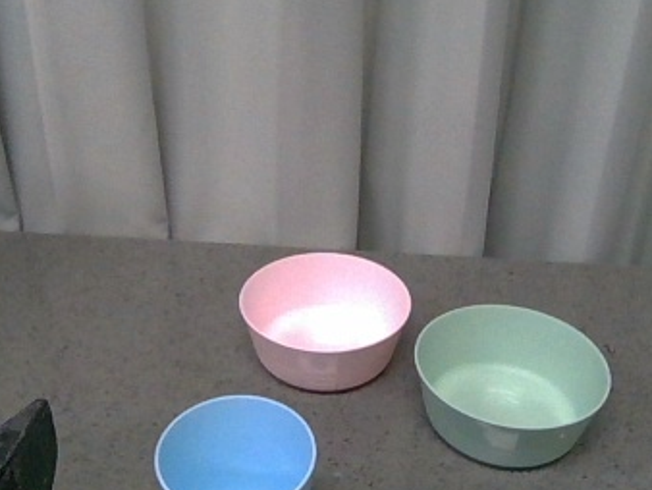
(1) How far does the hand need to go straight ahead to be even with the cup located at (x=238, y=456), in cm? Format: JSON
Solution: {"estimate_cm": 22}
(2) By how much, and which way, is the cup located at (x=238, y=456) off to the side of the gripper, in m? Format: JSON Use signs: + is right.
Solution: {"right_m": -0.04}
